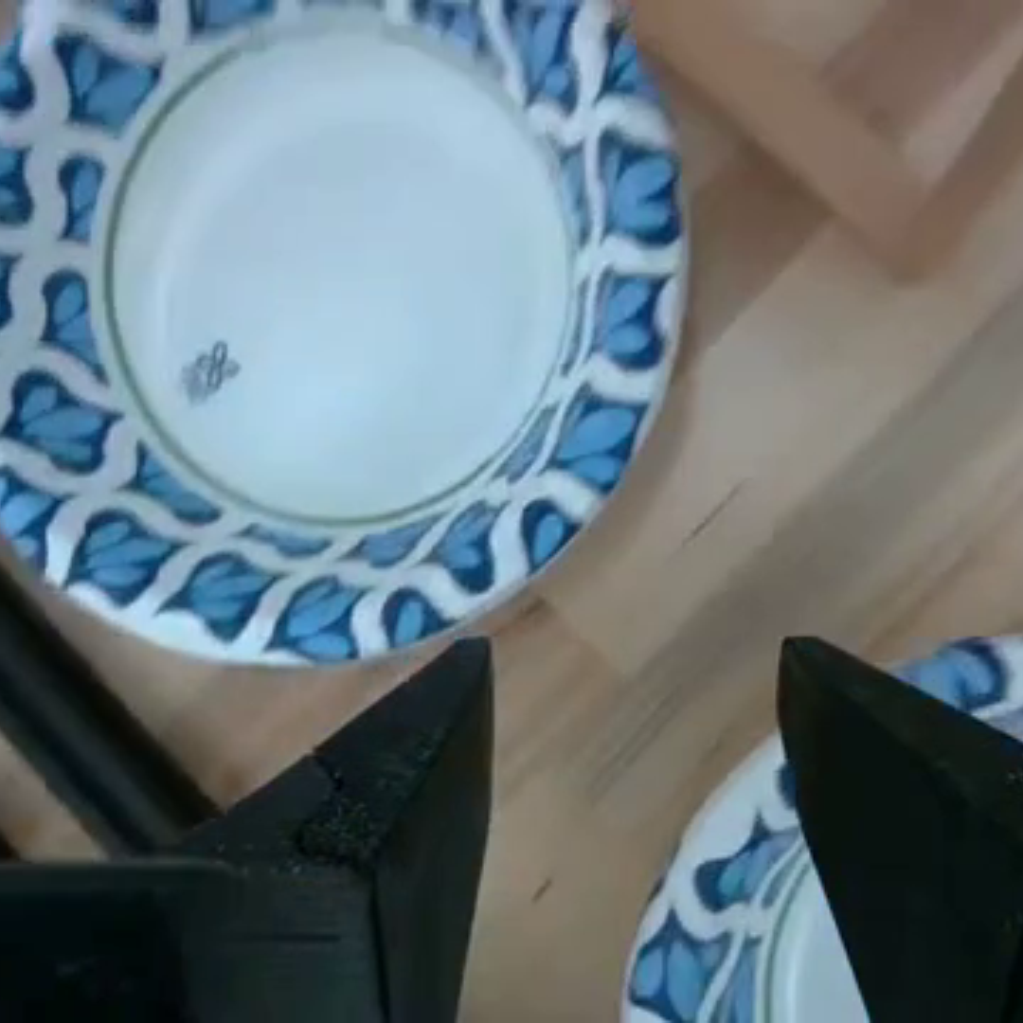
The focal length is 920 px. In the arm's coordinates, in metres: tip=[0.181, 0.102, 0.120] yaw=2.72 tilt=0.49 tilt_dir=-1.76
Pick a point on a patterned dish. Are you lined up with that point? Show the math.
Patterned dish: at (271, 555)
Going straight down, the gripper lands at: (656, 659)
Error right in the picture ≈ -0.095 m
Error up in the picture ≈ 0.025 m
Picture right, in the arm's axes = (cos(yaw), sin(yaw)) = (cos(2.72), sin(2.72)) = (-0.912, 0.409)
Picture up, in the arm's axes = (-sin(yaw), cos(yaw)) = (-0.409, -0.912)
Move = error right × picture right + error up × picture up = -0.095 × (-0.912, 0.409) + 0.025 × (-0.409, -0.912) = (0.076, -0.062) m
New position = tip + move = (0.181, 0.102) + (0.076, -0.062) = (0.257, 0.040) m
Length of the move = √(0.076² + (-0.062)²) = 0.098 m
Lined up (within 0.02 m)? 0.098 ≥ 0.02, so no
